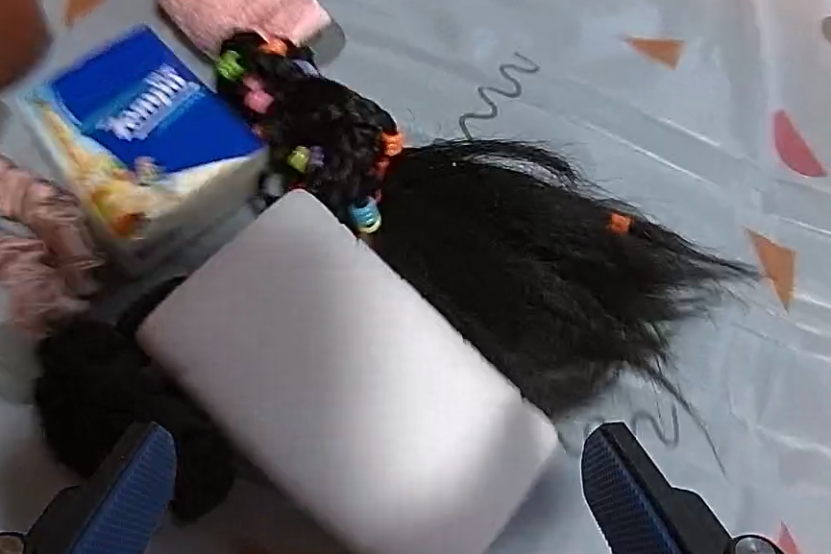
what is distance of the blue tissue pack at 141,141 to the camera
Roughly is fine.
Its depth is about 157 mm.
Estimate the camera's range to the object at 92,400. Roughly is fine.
Somewhere near 126 mm.
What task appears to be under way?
Picking up or sorting household items
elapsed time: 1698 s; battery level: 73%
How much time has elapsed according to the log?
The elapsed time is 1698 seconds.
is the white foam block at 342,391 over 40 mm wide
yes
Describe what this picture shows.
A gripper reaches over a patterned sheet holding a plain white rectangular object, a blue tissue pack, black hair with colourful beads or ties, and some pink and black fabric-like items.
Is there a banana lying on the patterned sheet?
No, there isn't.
